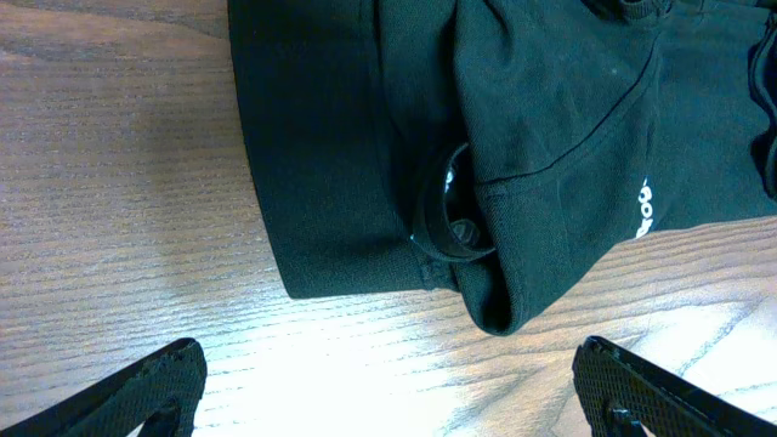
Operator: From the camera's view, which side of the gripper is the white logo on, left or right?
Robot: right
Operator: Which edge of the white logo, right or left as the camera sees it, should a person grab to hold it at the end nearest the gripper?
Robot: left
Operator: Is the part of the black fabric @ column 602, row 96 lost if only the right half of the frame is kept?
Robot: no
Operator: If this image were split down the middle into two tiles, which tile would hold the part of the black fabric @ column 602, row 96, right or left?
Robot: right
